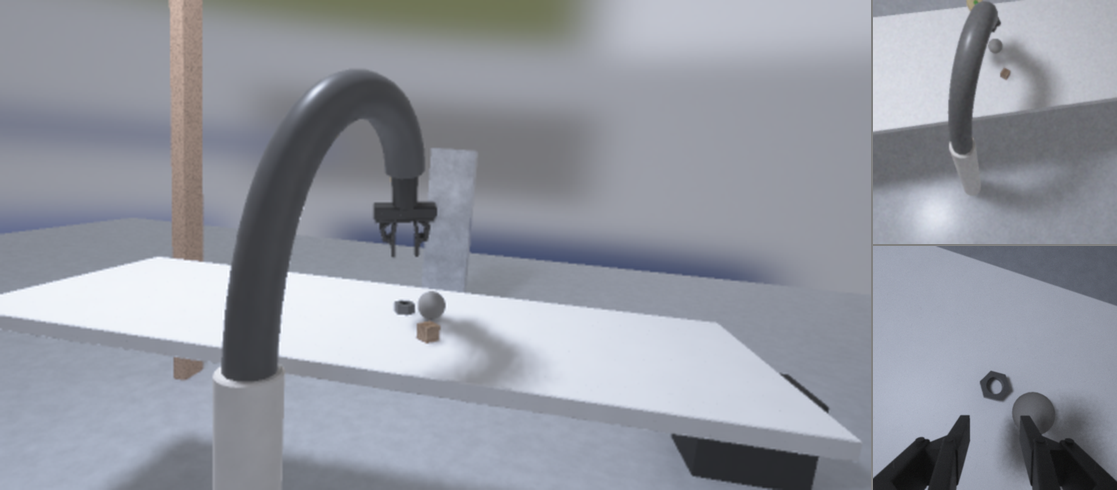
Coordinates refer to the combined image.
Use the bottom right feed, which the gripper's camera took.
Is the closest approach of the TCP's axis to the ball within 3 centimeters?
No
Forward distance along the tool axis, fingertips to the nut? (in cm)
About 13 centimeters
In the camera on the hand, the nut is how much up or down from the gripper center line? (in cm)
Up 1 centimeter
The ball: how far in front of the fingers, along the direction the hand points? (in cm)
About 8 centimeters
